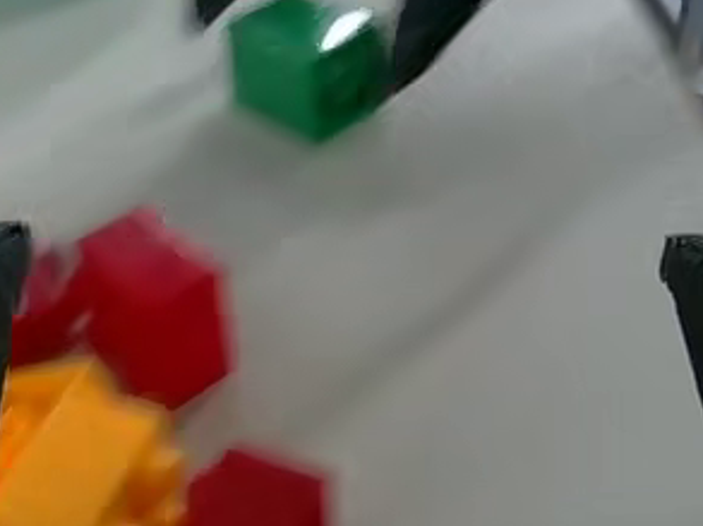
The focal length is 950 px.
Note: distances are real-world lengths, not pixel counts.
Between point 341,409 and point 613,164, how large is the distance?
4.98 inches

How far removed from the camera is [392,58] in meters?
0.284

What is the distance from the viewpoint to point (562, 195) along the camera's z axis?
0.278 meters

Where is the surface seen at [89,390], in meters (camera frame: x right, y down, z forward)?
(-0.051, 0.025, 0.184)

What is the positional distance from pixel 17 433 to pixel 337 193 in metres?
0.128

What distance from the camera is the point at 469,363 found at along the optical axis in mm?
227

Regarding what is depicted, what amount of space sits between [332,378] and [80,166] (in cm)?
12.2

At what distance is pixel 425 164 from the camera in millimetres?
290

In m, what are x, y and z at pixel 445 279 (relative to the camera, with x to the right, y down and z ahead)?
(0.024, 0.004, 0.251)

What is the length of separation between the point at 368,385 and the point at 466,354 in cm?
2.6

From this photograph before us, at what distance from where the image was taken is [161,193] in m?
0.283

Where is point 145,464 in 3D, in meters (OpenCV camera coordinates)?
(-0.037, 0.036, 0.172)

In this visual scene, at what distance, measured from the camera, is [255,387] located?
22.1cm

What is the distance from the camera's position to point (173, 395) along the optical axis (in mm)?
214

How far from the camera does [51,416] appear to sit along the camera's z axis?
0.176 m

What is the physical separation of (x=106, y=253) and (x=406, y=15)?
0.395ft

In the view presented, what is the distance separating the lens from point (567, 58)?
0.340 m
